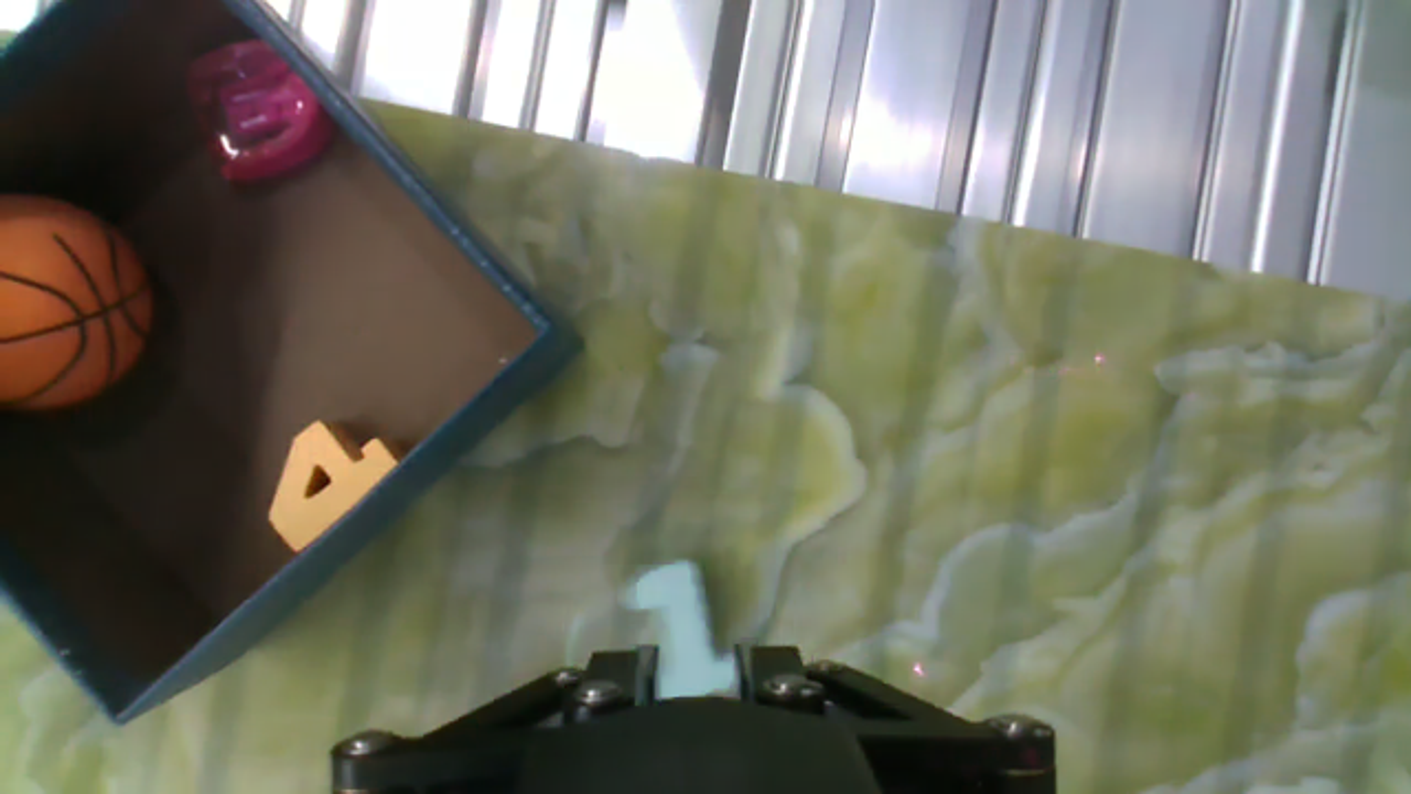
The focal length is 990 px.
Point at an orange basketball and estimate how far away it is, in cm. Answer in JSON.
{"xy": [65, 298], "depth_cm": 26.6}
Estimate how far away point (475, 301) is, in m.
0.316
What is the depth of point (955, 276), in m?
0.322
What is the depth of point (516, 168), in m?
0.320
